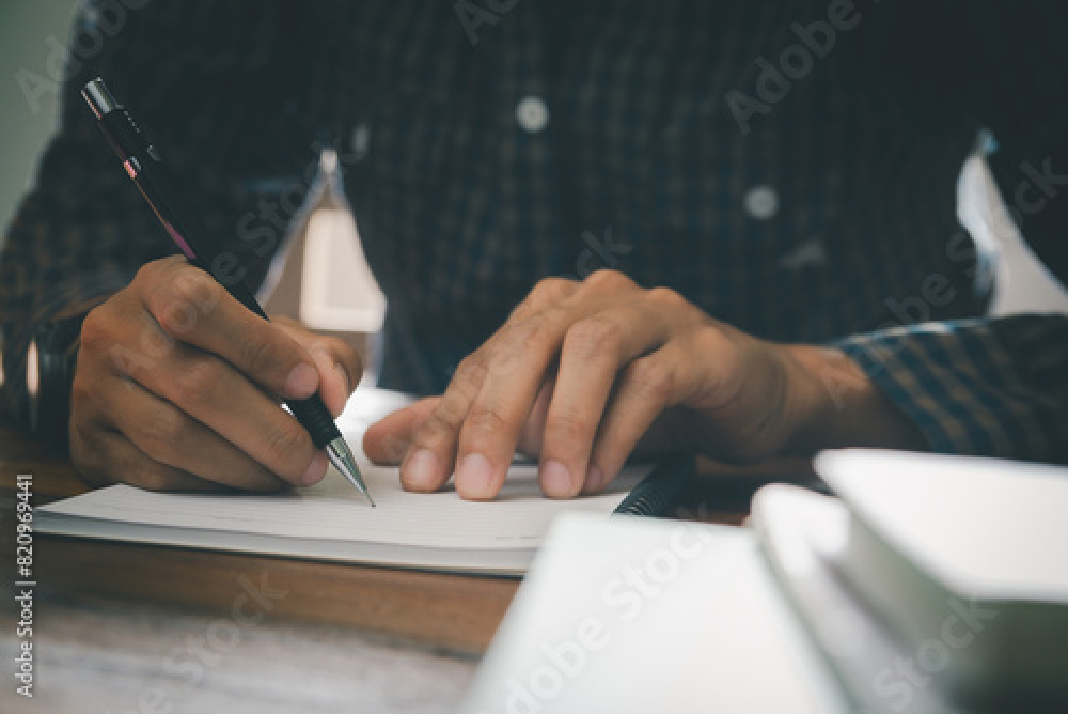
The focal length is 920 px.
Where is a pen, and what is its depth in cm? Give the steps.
Location: (206, 253)
Opposite edges: (90, 82), (372, 505)
Apparent span = sqrt((372 - 90)^2 + (505 - 82)^2) = 508 px
Actual span ≈ 15.3 cm
Depth = focal length * actual span / apparent span = 920 * 15.3 / 508 = 27.7 cm
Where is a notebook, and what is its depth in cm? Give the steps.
Location: (364, 524)
Opposite edges: (37, 524), (671, 499)
Apparent span = sqrt((671 - 37)^2 + (524 - 499)^2) = 634 px
Actual span ≈ 16.4 cm
Depth = focal length * actual span / apparent span = 920 * 16.4 / 634 = 23.8 cm
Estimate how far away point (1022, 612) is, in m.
0.150
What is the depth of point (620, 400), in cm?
30.3
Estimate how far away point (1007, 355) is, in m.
0.369
